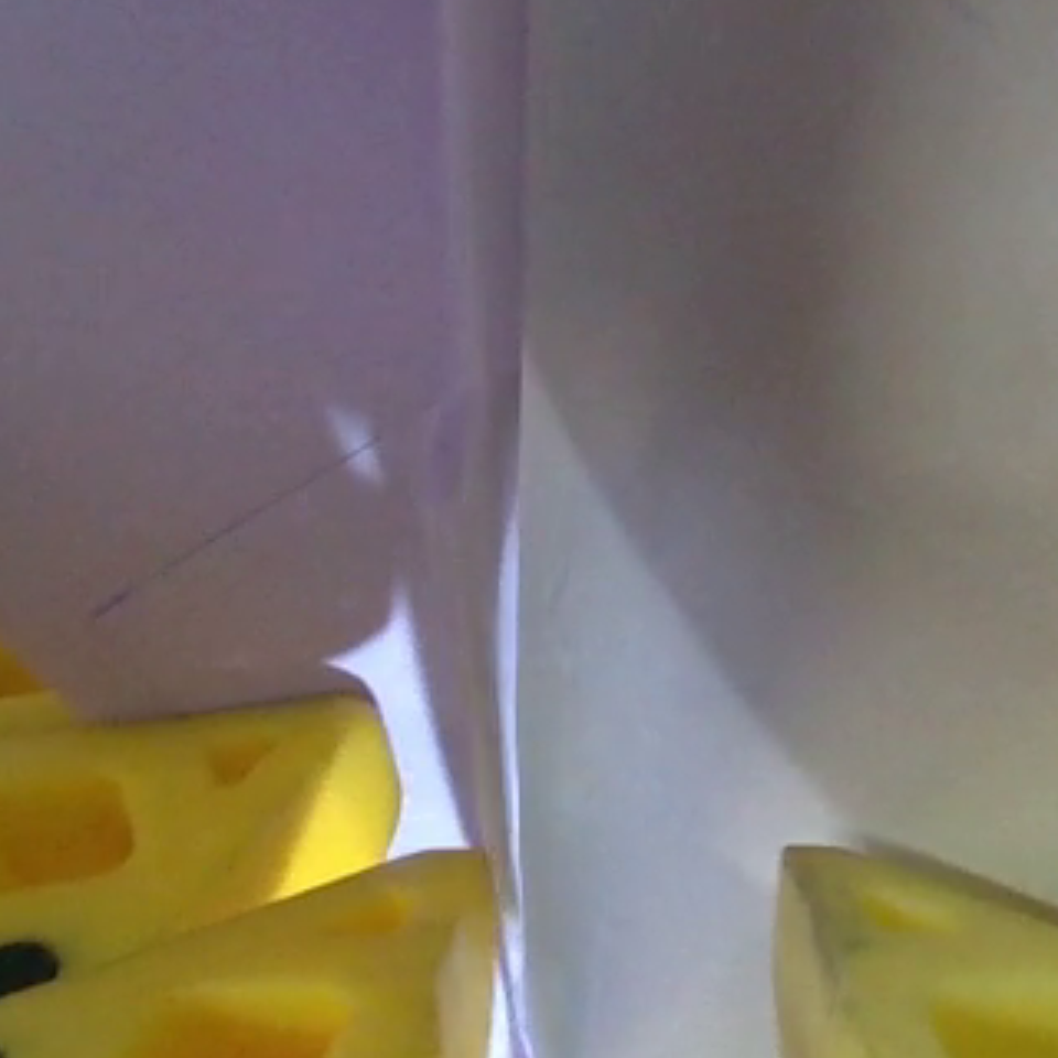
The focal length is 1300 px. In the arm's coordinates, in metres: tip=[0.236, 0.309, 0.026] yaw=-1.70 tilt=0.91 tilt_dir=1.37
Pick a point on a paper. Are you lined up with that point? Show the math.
Paper: pixel (100, 166)
Spot straight below the gripper: (791, 828)
Offset right in the picture ≈ -0.029 m
Offset up in the picture ≈ 0.052 m
Picture right, in the arm's axes = (cos(yaw), sin(yaw)) = (cos(-1.70), sin(-1.70)) = (-0.129, -0.992)
Picture up, in the arm's axes = (-sin(yaw), cos(yaw)) = (0.992, -0.129)
Move = offset right * picture right + offset up * picture up = -0.029 * (-0.129, -0.992) + 0.052 * (0.992, -0.129) = (0.055, 0.022) m
New position = tip + move = (0.236, 0.309) + (0.055, 0.022) = (0.291, 0.331) m
Distance to move = sqrt(0.055^2 + 0.022^2) = 0.059 m
Lined up (within 0.02 m)? 0.059 >= 0.02, so no
